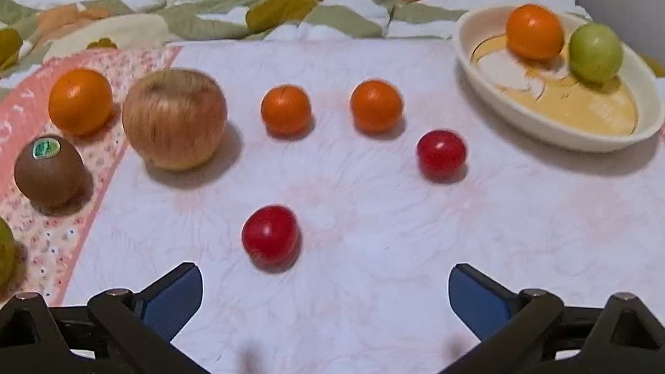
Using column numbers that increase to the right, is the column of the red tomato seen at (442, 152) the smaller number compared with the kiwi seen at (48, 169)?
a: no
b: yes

a

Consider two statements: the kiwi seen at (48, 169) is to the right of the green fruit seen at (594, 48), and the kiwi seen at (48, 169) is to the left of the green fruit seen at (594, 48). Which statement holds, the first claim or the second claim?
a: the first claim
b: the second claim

b

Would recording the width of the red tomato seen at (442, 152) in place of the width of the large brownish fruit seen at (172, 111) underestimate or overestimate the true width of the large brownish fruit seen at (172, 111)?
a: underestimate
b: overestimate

a

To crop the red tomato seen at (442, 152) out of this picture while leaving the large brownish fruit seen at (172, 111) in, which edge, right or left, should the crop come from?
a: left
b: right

b

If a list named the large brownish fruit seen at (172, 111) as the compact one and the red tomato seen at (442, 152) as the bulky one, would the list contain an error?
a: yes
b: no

a

